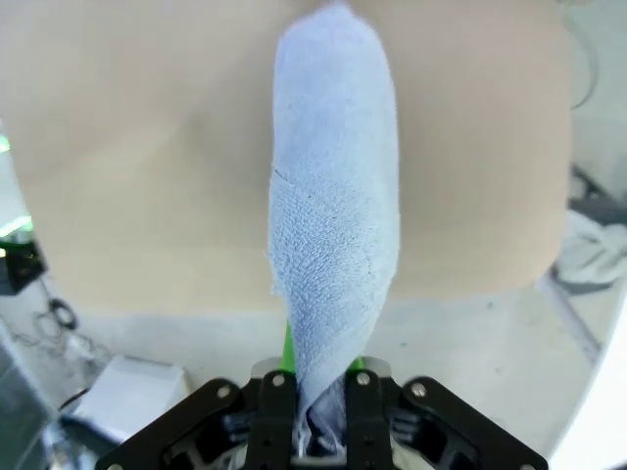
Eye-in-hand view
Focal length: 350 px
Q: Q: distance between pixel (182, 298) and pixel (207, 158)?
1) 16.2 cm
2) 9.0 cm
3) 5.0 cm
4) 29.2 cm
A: 1
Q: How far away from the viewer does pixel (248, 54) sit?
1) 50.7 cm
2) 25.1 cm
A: 2
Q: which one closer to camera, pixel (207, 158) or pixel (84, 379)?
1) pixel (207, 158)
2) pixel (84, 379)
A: 1
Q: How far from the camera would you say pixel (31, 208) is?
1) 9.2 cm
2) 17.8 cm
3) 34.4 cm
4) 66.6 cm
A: 3
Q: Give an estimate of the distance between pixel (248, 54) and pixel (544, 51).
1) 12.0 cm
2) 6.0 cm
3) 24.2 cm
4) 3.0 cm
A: 3
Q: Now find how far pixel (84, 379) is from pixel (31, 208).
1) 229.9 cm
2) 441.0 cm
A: 1
